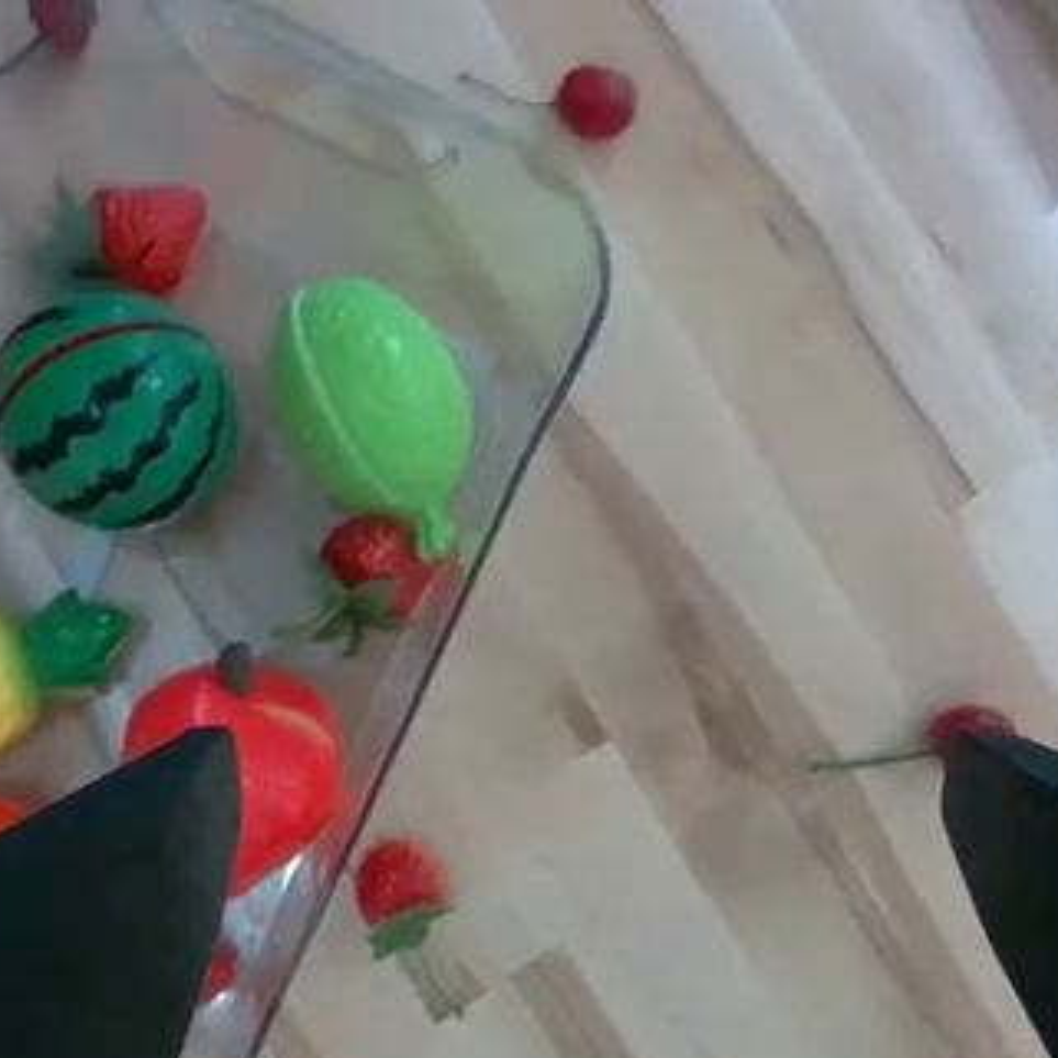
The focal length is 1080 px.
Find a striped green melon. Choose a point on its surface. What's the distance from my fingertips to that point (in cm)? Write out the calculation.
Where the fingertips would meet: pixel (628, 770), depth ≈ 10.9 cm
Striped green melon: pixel (107, 383), depth ≈ 26.3 cm
Forward = object depth − fingertip depth = 26.3 − 10.9 = 15.4 cm
Right of the fingertips ≈ -11.3 cm
Down from the fingertips ≈ -6.9 cm
Distance = √(forward² + right² + down²) = √(15.4² + (-11.3)² + (-6.9)²) = 20.3 cm
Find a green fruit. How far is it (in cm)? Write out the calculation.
Location: (377, 407)
Edge pixels: (305, 287), (454, 536)
Size in pixels = √((454 − 305)² + (536 − 287)²) = 290 px
Physical size ≈ 7.9 cm
Distance = focal length × physical size / size in pixels = 1080 × 7.9 / 290 = 29.4 cm
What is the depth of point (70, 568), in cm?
31.3
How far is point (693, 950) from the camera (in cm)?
32.3
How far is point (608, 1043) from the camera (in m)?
0.317
